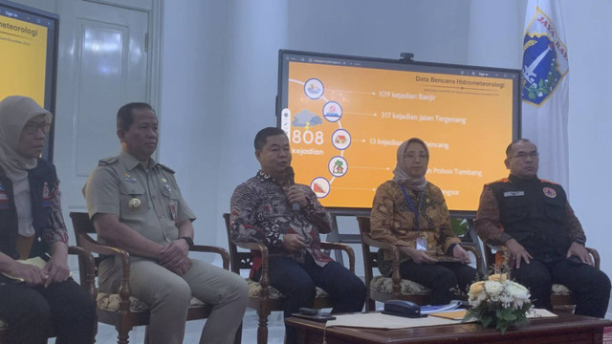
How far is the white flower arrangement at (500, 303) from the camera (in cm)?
260.4
